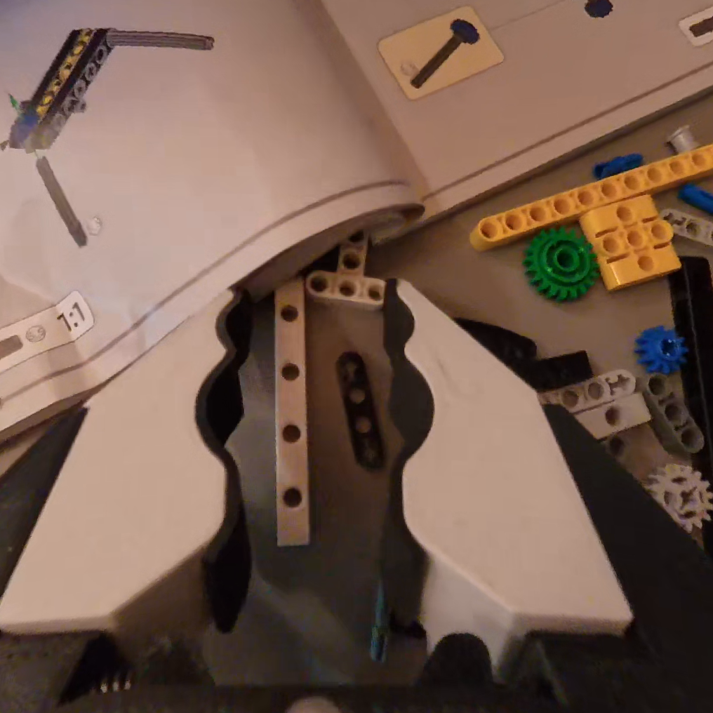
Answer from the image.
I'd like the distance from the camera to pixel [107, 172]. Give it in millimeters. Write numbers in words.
one hundred thirty-eight millimetres

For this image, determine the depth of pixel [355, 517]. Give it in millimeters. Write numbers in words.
one hundred fifty-one millimetres

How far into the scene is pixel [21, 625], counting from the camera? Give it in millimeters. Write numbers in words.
sixty-one millimetres

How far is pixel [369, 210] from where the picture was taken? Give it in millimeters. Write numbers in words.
one hundred thirty-three millimetres

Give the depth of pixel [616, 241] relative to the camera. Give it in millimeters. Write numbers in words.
one hundred sixty-nine millimetres

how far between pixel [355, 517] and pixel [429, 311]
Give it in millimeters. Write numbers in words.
sixty-two millimetres

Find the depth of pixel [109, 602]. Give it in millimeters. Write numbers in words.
sixty-three millimetres

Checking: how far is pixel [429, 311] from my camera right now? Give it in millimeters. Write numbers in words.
one hundred twenty millimetres

